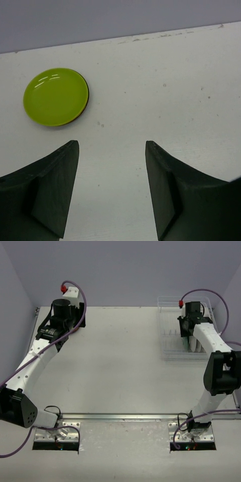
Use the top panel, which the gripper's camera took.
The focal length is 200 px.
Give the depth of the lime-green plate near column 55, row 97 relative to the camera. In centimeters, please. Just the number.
46.6
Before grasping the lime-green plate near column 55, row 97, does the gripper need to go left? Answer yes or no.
yes
